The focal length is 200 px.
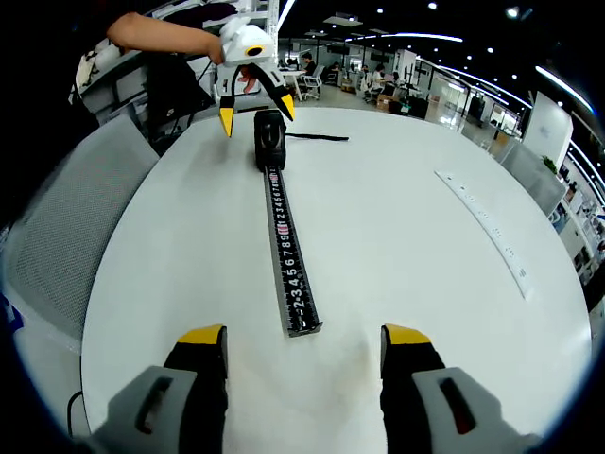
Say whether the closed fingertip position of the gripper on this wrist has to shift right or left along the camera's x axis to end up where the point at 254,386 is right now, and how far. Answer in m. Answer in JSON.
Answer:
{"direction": "left", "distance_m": 0.043}

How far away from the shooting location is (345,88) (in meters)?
4.60

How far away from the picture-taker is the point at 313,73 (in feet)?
11.62

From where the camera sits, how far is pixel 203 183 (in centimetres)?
27.4

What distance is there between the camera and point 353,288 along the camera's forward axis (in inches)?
6.84

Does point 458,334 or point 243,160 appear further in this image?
point 243,160

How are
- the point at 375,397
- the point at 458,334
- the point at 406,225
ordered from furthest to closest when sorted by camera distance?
1. the point at 406,225
2. the point at 458,334
3. the point at 375,397

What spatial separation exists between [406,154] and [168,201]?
0.46 meters

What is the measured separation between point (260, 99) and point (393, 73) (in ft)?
17.74

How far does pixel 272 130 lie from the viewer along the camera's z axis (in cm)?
25.0

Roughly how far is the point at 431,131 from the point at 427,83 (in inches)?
219.98

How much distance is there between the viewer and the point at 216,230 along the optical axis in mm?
212

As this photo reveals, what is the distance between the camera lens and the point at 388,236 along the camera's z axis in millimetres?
215

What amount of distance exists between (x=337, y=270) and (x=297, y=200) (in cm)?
10.7

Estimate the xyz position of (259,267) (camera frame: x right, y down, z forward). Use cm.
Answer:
(-4.5, 3.1, 18.4)

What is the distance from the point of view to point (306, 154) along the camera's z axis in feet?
1.10

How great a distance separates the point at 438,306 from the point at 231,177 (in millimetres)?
318

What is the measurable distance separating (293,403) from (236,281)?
11.7 cm

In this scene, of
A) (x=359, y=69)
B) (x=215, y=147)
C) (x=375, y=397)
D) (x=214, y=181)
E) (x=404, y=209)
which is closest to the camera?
(x=375, y=397)

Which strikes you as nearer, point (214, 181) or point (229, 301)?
point (229, 301)

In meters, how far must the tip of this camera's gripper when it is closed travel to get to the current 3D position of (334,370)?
0.04

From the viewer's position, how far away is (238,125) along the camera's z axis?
1.491ft

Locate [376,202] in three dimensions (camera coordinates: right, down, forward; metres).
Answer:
(0.093, -0.042, 0.254)

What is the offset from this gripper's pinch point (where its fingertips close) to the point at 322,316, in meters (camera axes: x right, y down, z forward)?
(0.009, 0.006, 0.030)

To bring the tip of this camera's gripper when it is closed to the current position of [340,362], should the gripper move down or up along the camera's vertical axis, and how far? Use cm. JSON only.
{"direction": "down", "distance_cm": 3.7}

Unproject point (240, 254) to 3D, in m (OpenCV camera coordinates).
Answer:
(-0.066, 0.020, 0.193)

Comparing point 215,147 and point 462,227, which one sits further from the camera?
point 215,147
